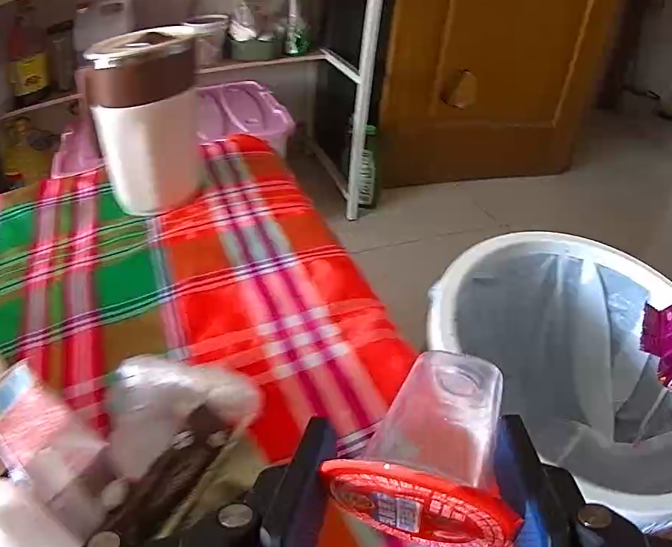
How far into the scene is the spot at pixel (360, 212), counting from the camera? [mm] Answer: 1276
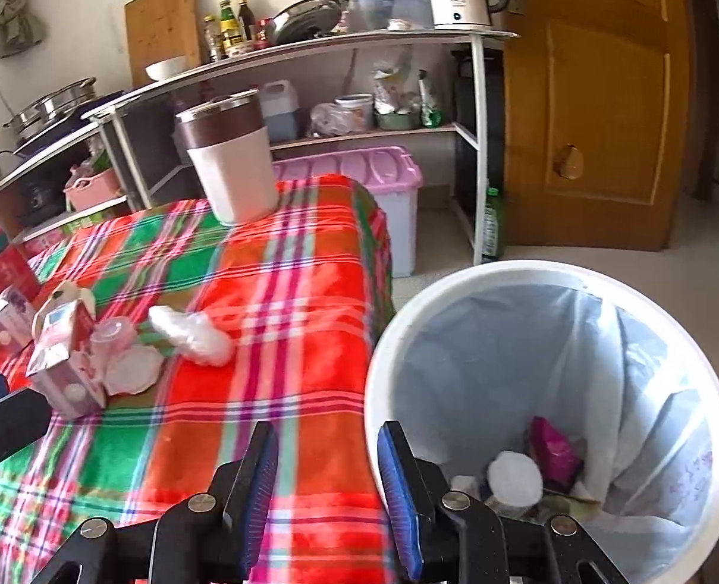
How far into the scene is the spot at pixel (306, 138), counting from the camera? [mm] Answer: 1163
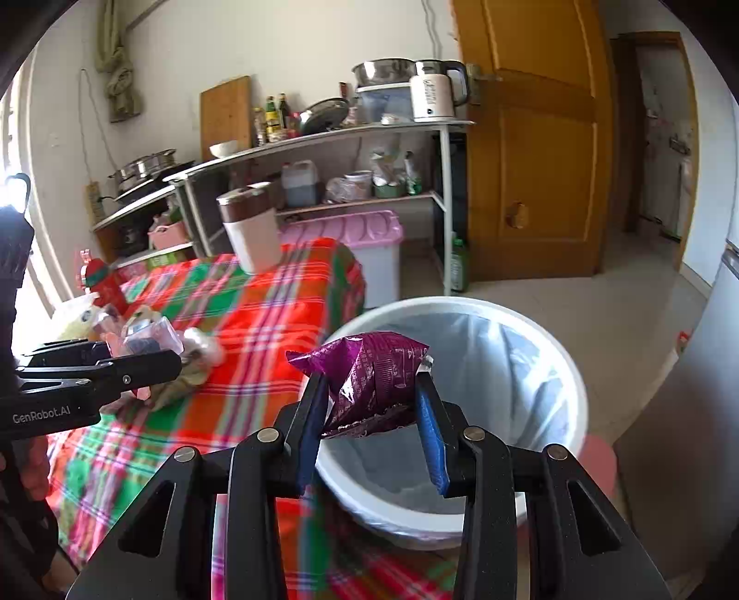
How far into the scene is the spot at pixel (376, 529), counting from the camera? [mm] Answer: 165
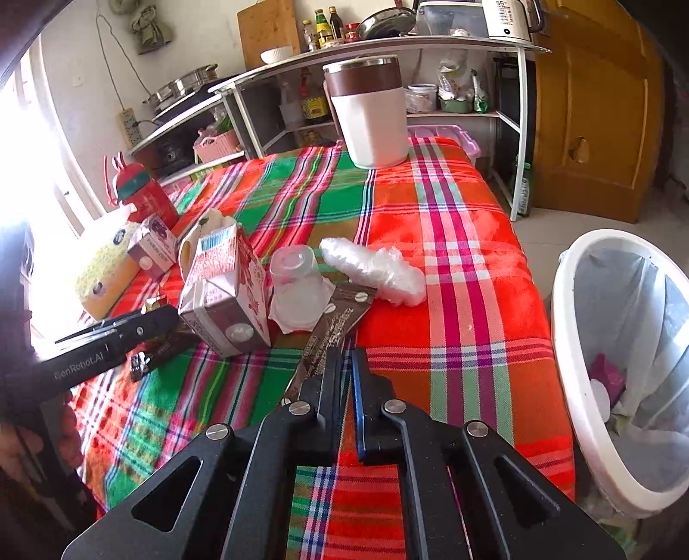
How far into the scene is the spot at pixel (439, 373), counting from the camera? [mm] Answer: 125
